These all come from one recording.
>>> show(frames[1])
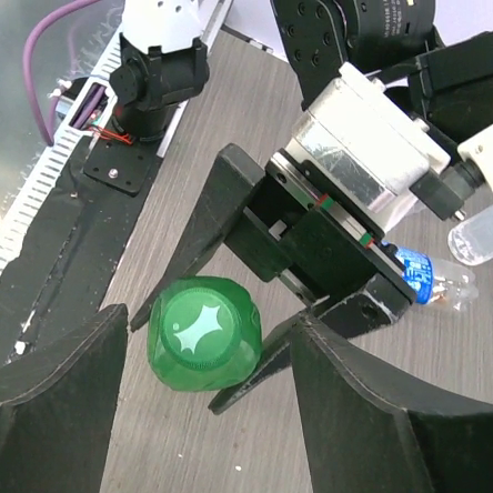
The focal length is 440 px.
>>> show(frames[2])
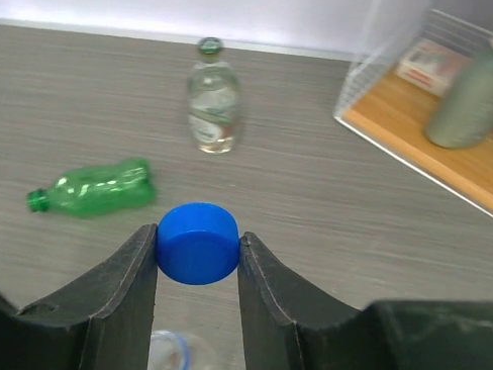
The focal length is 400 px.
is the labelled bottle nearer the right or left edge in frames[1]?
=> right
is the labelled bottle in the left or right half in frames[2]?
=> left
